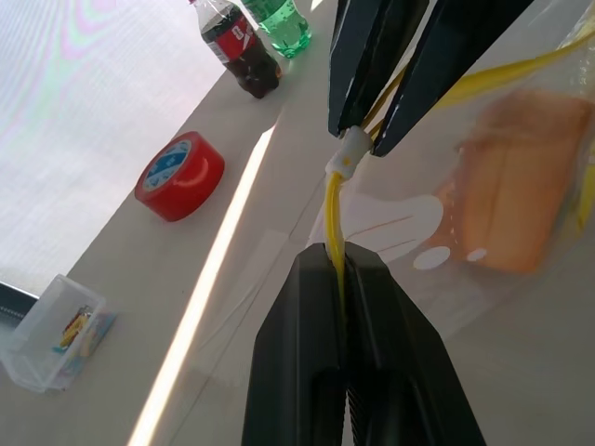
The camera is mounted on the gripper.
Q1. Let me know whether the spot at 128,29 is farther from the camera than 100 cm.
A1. no

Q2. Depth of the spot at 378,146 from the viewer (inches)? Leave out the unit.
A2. 3.5

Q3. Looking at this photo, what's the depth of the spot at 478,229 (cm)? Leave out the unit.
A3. 18.1

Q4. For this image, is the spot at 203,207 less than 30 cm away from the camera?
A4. no

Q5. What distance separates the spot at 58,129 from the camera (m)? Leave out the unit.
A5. 0.684

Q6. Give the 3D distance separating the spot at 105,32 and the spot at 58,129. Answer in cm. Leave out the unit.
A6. 20.8

